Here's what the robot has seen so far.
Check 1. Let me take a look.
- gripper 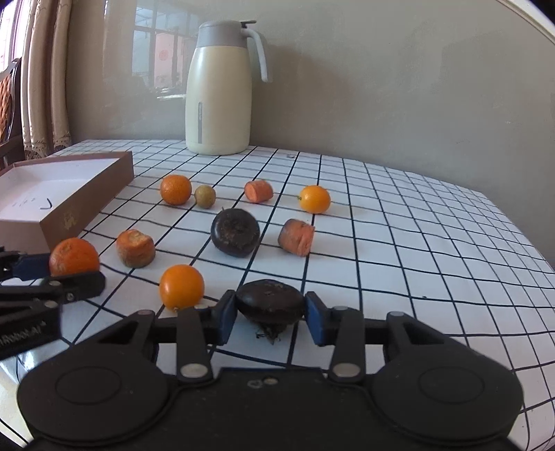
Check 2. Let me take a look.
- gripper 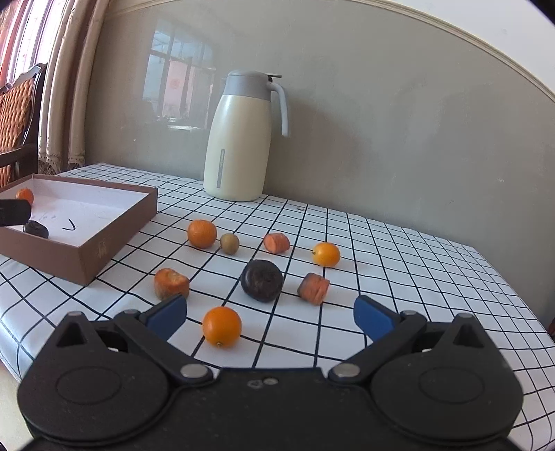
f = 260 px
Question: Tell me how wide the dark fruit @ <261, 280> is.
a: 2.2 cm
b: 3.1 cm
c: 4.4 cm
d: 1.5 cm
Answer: c

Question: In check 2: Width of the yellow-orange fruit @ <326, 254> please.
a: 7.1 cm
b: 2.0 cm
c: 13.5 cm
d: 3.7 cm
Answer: d

